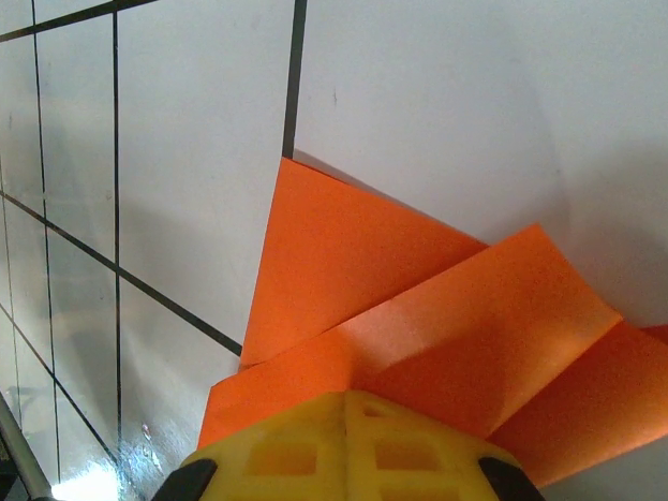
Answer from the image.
Who's farther from the camera here, the surface at (486, 60) or the surface at (245, 62)?
(A) the surface at (486, 60)
(B) the surface at (245, 62)
-> B
Based on this photo, what's the distance between the surface at (53, 294) and the folded layers seen at (421, 318)?
(A) 0.248 m
(B) 0.464 m
-> A
how far away is the surface at (563, 299) from the camera in this shot
(A) 0.019 m
(B) 0.034 m
(C) 0.107 m
(D) 0.061 m
-> D
Tell me if the folded layers seen at (421, 318) is farther away than the surface at (53, 294).
(A) No
(B) Yes
-> A
Give me the depth of the surface at (438, 389).
(A) 0.075 m
(B) 0.138 m
-> A
